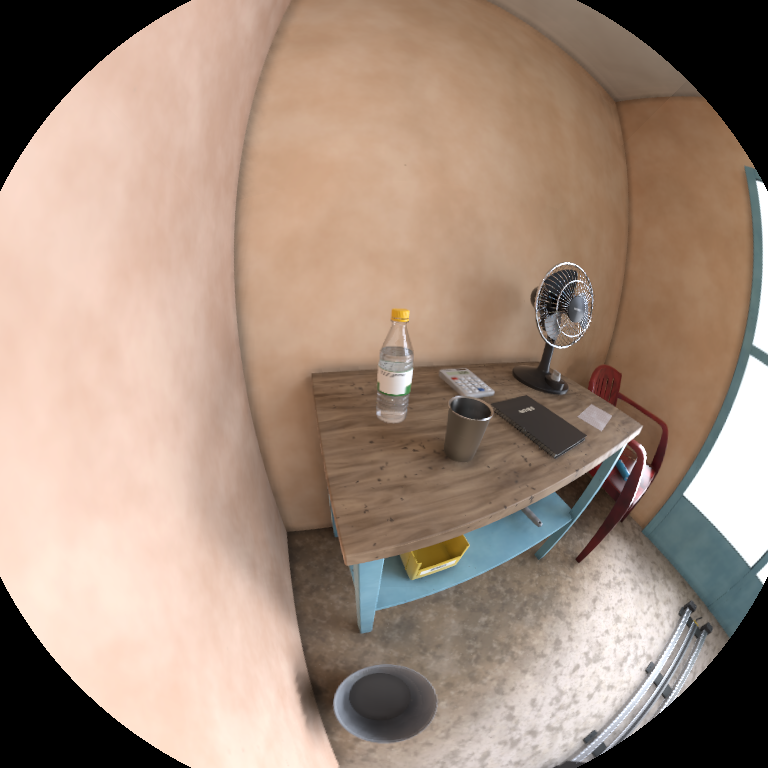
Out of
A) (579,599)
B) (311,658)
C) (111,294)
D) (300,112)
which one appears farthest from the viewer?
(579,599)

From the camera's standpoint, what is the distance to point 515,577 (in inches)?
30.68

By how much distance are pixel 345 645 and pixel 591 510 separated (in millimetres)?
1438

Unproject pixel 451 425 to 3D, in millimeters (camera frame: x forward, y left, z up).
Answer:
(393, -106, -65)

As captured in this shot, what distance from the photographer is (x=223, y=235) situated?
15.75 inches

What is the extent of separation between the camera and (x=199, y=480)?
28.3 centimetres

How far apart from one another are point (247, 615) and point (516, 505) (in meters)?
0.49

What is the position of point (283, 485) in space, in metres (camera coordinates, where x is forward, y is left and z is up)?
(0.844, 0.365, -0.369)

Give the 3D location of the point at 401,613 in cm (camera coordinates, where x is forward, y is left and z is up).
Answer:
(67.7, -6.3, -83.1)

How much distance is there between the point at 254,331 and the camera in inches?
23.65

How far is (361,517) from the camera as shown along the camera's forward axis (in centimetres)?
30.2

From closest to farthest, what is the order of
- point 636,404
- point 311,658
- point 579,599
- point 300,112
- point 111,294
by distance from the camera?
1. point 111,294
2. point 300,112
3. point 311,658
4. point 579,599
5. point 636,404

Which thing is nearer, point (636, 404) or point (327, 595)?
point (327, 595)

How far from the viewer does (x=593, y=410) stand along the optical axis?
592 mm

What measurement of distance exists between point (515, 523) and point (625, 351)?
121.2cm

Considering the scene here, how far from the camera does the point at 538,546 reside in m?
0.91

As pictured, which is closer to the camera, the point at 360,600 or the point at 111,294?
the point at 111,294

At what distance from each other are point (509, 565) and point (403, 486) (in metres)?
0.95

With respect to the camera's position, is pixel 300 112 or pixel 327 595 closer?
pixel 300 112

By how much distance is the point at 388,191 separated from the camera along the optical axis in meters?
0.54

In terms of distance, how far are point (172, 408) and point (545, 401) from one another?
809 mm

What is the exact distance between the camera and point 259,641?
0.27 m

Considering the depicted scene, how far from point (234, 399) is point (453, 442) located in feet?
1.56
